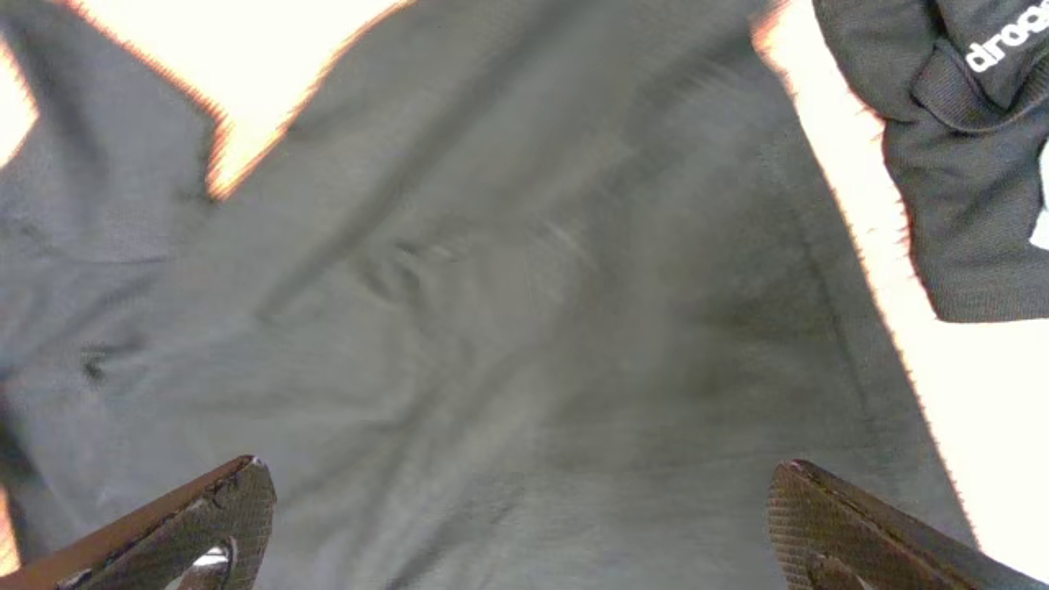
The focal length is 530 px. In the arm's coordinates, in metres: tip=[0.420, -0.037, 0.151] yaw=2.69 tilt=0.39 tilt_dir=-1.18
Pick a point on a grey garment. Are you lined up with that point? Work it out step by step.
Grey garment: pixel (512, 312)
Going straight down, the gripper lands at: (623, 313)
Offset right in the image ≈ -0.054 m
Offset up in the image ≈ -0.003 m
Image right, in the arm's axes = (cos(yaw), sin(yaw)) = (cos(2.69), sin(2.69)) = (-0.900, 0.436)
Image up, in the arm's axes = (-sin(yaw), cos(yaw)) = (-0.436, -0.900)
Move = offset right · image right + offset up · image up = -0.054 · (-0.900, 0.436) + (-0.003) · (-0.436, -0.900) = (0.050, -0.021) m
Goal = tip + move = (0.420, -0.037) + (0.050, -0.021) = (0.470, -0.058) m
Length of the move = √(0.050² + (-0.021)²) = 0.054 m
Lined up (within 0.02 m)? 0.054 ≥ 0.02, so no
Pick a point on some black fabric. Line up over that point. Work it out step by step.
Black fabric: pixel (967, 123)
Going straight down, the gripper lands at: (623, 313)
Offset right in the image ≈ 0.117 m
Offset up in the image ≈ 0.077 m
Image right, in the arm's axes = (cos(yaw), sin(yaw)) = (cos(2.69), sin(2.69)) = (-0.900, 0.436)
Image up, in the arm's axes = (-sin(yaw), cos(yaw)) = (-0.436, -0.900)
Move = offset right · image right + offset up · image up = 0.117 · (-0.900, 0.436) + 0.077 · (-0.436, -0.900) = (-0.139, -0.018) m
Goal = tip + move = (0.420, -0.037) + (-0.139, -0.018) = (0.281, -0.055) m
Length of the move = √((-0.139)² + (-0.018)²) = 0.140 m
Already lined up (within 0.02 m)? 0.140 ≥ 0.02, so no
